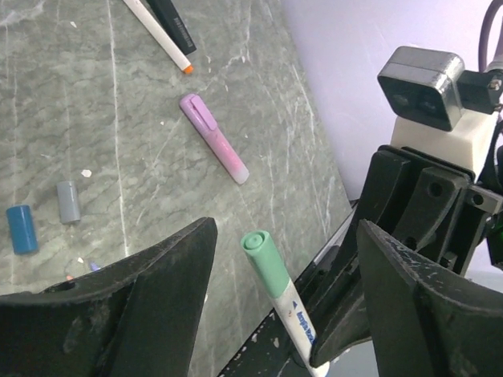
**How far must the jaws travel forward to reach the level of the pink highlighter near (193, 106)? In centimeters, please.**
Still 22.1 centimeters.

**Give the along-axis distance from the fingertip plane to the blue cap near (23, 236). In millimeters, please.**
Around 33 millimeters forward.

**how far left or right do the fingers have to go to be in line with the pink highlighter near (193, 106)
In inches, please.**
I'd say 4.4 inches to the left.

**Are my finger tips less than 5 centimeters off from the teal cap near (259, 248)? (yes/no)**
yes

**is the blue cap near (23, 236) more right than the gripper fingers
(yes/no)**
no

